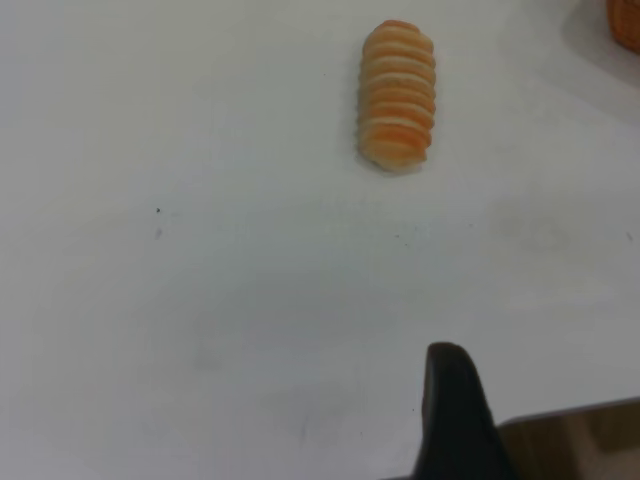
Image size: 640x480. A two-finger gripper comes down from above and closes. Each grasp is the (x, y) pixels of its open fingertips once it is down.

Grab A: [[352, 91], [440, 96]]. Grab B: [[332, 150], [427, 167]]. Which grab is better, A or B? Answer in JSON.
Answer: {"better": "A", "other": "off_balance"}

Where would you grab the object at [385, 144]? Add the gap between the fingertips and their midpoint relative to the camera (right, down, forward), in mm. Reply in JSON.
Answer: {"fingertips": [[346, 98], [445, 103]], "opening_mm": 86, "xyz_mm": [60, -128, 535]}

